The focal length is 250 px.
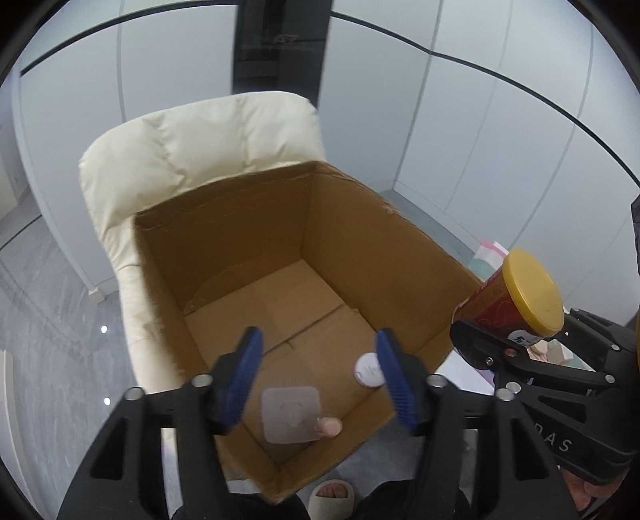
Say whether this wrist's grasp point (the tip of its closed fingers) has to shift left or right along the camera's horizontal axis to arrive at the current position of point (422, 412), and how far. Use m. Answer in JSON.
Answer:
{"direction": "right", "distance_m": 0.034}

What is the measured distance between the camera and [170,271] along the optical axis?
0.306 meters

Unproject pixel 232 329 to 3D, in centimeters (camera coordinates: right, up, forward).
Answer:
(-14.2, -9.7, 38.1)

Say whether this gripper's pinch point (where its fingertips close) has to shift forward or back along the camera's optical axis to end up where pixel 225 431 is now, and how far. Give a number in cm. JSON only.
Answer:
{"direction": "back", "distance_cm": 6.8}

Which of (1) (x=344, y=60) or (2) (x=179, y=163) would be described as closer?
(2) (x=179, y=163)

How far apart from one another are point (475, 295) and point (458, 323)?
21 mm

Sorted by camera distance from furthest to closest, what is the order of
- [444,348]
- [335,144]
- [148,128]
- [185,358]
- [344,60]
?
[335,144]
[344,60]
[148,128]
[444,348]
[185,358]

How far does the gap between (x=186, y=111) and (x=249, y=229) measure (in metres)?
0.284

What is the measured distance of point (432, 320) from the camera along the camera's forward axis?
0.301 meters

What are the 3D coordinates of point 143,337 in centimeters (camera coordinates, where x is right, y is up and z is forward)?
(-21.4, -8.2, 23.6)

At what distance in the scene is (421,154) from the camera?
1.347 metres

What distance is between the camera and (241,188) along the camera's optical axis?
0.306m

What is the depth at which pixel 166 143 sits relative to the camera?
0.345 m

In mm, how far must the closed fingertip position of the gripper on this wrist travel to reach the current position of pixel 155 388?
207

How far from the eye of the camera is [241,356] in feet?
0.299

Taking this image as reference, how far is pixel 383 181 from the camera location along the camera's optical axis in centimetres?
154.3

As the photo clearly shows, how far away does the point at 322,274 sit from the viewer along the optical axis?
1.556 feet

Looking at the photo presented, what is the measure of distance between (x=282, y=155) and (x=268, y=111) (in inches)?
4.11

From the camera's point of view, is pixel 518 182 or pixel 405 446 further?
pixel 518 182

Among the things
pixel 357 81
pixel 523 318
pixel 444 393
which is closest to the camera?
pixel 444 393

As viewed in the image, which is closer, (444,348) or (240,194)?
(444,348)

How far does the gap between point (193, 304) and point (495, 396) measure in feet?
1.392

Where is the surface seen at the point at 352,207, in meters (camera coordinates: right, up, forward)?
(0.049, 0.090, 0.339)

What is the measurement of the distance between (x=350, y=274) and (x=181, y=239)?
0.269 m

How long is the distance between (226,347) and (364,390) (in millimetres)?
227

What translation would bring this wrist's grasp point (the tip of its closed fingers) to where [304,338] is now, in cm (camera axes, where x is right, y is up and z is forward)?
(-2.2, -7.7, 26.3)

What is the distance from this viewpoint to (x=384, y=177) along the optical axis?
59.84 inches
